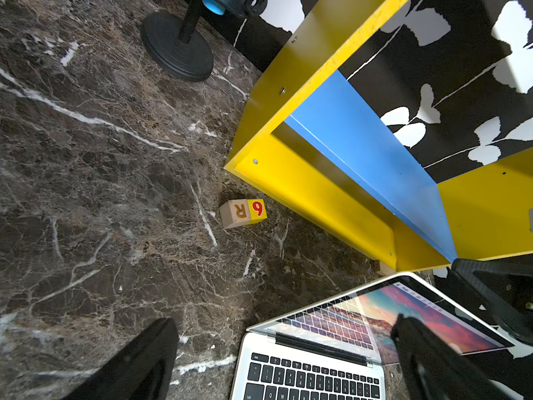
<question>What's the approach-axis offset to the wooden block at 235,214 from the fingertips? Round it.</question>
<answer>20 cm</answer>
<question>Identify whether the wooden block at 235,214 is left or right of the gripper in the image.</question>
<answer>Left</answer>
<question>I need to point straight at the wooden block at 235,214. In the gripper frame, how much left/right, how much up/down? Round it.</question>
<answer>7 cm to the left; 7 cm down</answer>
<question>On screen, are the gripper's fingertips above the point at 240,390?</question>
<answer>Yes</answer>
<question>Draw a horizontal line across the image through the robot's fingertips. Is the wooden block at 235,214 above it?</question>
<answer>Yes</answer>
